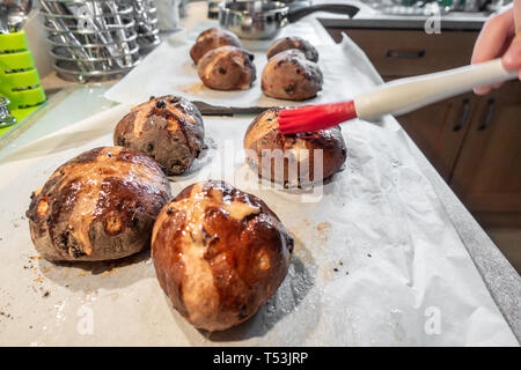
Tell me the distance between the camera and the cabinet door handle at (405, 54). Measure in cm.
148.8 cm.
Tell me the distance from the viewpoint to the point at (455, 161). Measure in cm.
156.7 cm.
nearer the camera? the point at (243, 220) or the point at (283, 64)
The point at (243, 220).
